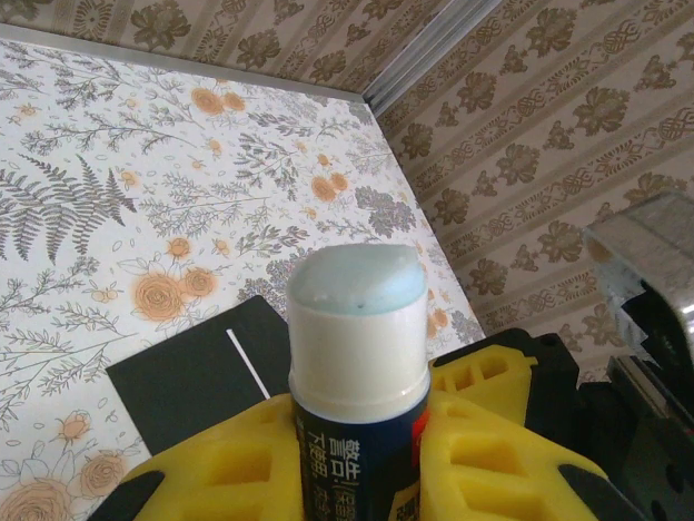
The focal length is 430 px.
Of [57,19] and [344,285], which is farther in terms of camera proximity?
[57,19]

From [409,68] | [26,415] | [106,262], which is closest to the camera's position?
[26,415]

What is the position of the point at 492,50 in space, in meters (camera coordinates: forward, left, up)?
(0.691, -0.234, 0.338)

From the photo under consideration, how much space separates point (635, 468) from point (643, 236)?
74mm

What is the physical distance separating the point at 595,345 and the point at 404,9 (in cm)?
59.2

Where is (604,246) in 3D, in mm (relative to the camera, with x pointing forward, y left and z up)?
(110, -66, 4)

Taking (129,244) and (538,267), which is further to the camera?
(538,267)

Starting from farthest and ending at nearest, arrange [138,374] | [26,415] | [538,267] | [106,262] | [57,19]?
[538,267], [57,19], [106,262], [138,374], [26,415]

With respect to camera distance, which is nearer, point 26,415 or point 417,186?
point 26,415

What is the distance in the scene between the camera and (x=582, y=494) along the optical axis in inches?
2.21

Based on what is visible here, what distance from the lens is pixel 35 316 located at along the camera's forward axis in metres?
0.318

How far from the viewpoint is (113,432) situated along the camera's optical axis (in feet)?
1.042

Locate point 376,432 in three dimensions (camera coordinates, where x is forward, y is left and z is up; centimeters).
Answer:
(6.8, -0.5, -2.7)

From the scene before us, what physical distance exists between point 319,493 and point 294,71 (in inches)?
27.68

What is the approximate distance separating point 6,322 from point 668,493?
379mm

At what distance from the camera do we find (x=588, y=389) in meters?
0.162

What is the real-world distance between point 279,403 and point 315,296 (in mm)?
32

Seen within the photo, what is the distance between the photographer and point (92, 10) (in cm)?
45.2

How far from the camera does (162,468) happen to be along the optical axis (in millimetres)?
66

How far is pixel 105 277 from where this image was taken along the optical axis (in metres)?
0.362

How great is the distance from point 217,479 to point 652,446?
116 mm

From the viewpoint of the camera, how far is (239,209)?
48.7 centimetres

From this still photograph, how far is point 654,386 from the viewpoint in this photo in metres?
0.138
